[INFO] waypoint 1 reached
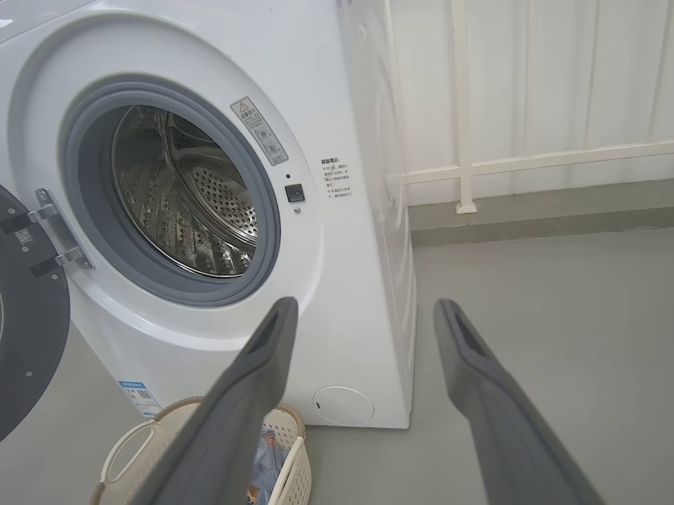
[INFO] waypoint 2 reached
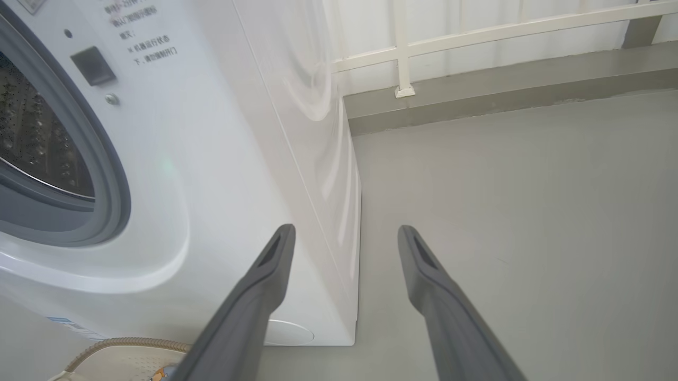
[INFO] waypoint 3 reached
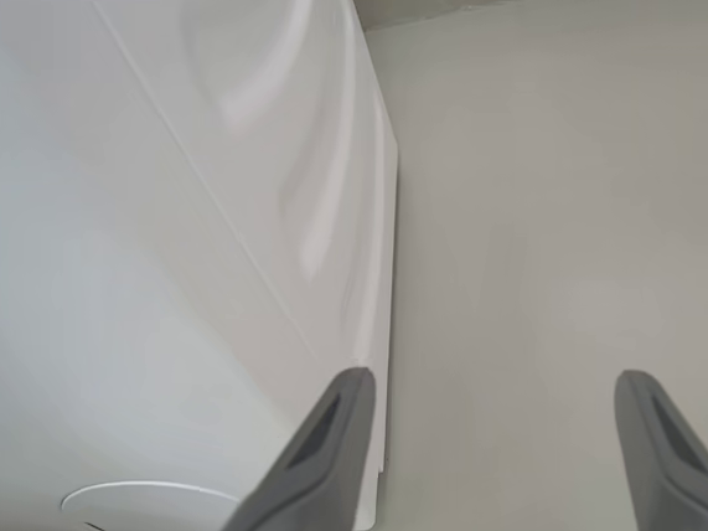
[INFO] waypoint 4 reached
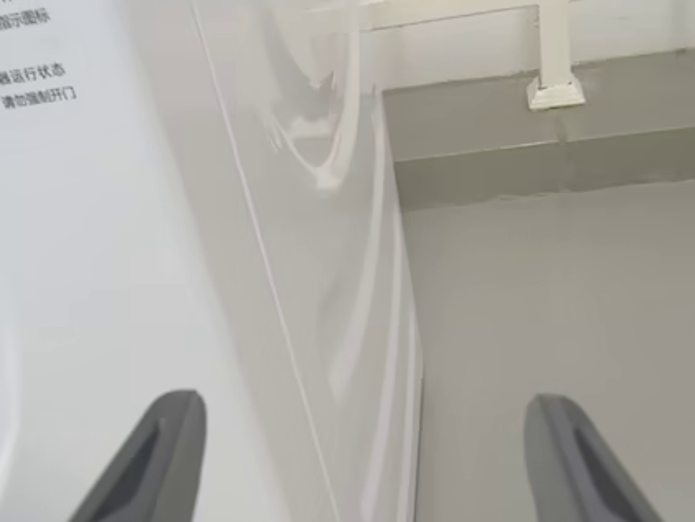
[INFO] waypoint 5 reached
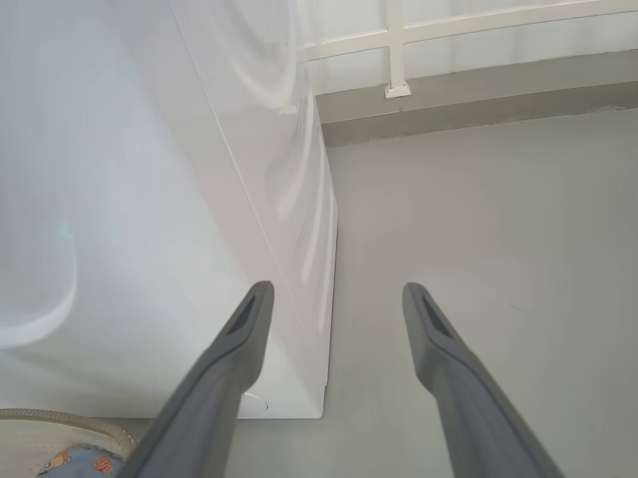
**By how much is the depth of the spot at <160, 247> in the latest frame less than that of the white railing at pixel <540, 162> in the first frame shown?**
85.7 centimeters

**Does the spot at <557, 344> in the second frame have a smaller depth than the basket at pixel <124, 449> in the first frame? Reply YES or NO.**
YES

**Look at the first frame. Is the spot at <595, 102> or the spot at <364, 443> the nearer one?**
The spot at <364, 443>

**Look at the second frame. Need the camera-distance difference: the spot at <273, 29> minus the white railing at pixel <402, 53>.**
About -61.0 centimeters

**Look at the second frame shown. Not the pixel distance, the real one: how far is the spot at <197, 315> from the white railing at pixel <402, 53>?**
About 87.7 centimeters

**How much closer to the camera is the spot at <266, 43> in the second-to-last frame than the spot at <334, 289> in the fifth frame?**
24.6 centimeters

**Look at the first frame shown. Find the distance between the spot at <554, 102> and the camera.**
About 100.2 centimeters

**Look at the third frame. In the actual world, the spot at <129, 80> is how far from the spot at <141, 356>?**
About 9.9 centimeters

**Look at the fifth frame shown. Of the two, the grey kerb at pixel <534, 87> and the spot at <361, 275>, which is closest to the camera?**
The spot at <361, 275>

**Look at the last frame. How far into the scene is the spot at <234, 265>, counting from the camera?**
About 19.9 centimeters

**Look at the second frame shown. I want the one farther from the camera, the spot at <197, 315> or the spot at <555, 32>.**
The spot at <555, 32>

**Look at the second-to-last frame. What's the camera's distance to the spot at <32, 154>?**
About 21.8 centimeters

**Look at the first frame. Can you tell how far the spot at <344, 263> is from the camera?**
About 43.6 centimeters

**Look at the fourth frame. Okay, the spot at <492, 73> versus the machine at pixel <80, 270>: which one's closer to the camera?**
The machine at pixel <80, 270>

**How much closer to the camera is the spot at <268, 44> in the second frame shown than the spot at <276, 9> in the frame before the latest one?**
12.2 centimeters

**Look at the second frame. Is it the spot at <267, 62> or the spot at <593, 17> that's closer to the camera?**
The spot at <267, 62>

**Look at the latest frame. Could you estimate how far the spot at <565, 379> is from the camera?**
About 37.5 centimeters

